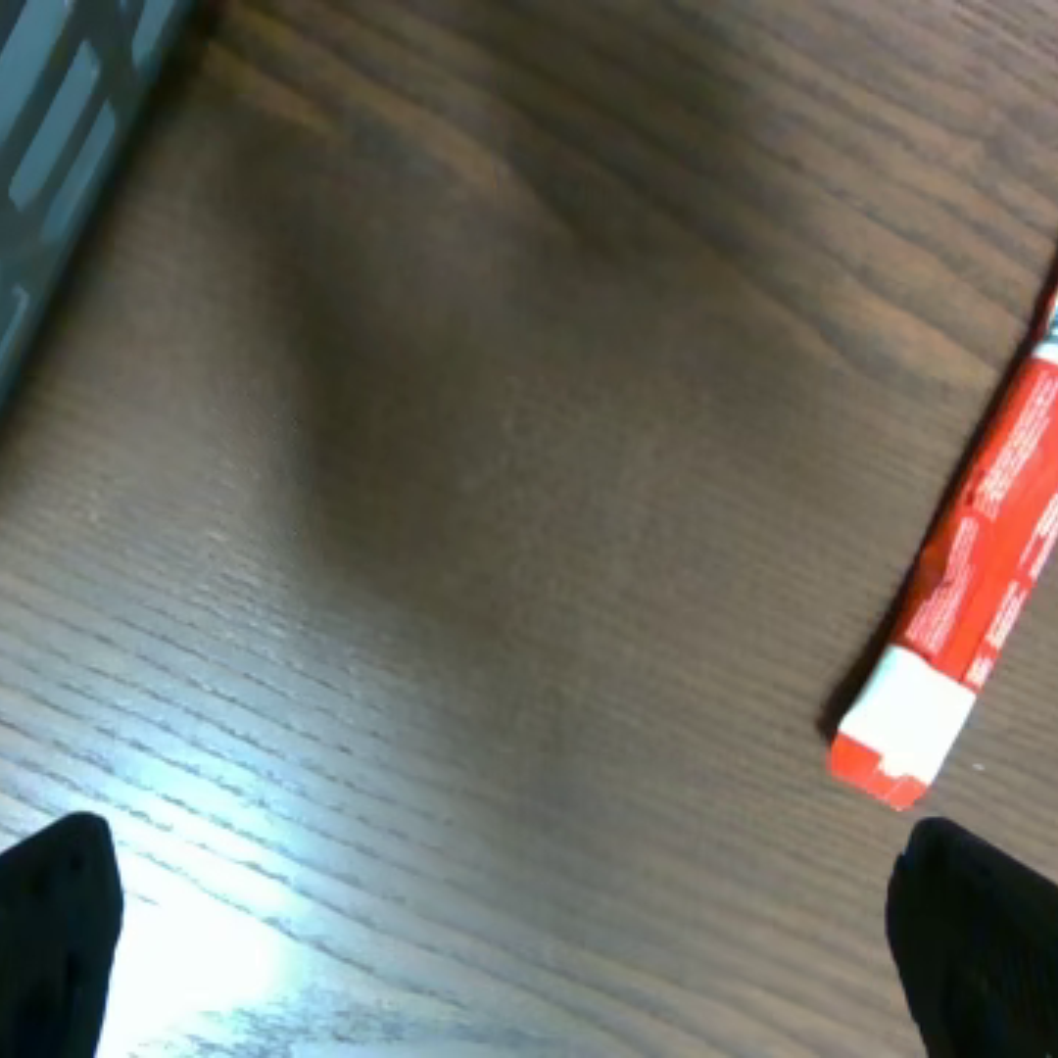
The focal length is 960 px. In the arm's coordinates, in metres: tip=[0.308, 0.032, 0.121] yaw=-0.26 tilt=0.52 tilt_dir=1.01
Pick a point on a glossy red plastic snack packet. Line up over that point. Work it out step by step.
Glossy red plastic snack packet: pixel (1003, 515)
Going straight down, the gripper lands at: (399, 696)
Error right in the picture ~ 0.148 m
Error up in the picture ~ 0.044 m
Picture right, in the arm's axes = (cos(yaw), sin(yaw)) = (cos(-0.26), sin(-0.26)) = (0.966, -0.257)
Picture up, in the arm's axes = (-sin(yaw), cos(yaw)) = (0.257, 0.966)
Move = error right * picture right + error up * picture up = 0.148 * (0.966, -0.257) + 0.044 * (0.257, 0.966) = (0.154, 0.004) m
New position = tip + move = (0.308, 0.032) + (0.154, 0.004) = (0.462, 0.036) m
Length of the move = sqrt(0.154**2 + 0.004**2) = 0.154 m
Lined up already (within 0.02 m)? 0.154 >= 0.02, so no
